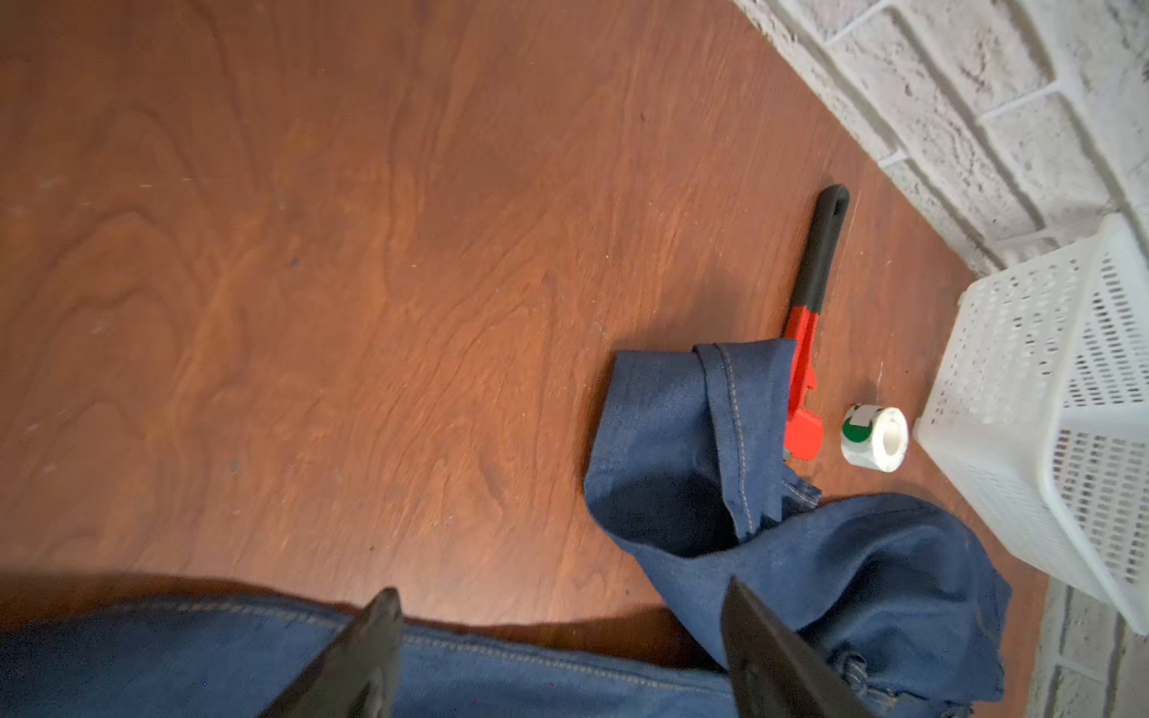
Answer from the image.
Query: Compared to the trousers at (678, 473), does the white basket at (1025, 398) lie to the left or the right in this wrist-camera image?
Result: Right.
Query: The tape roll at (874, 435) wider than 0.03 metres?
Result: Yep.
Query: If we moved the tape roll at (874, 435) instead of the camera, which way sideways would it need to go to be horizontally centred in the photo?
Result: Left.
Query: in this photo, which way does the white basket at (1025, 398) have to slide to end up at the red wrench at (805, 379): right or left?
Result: Left.
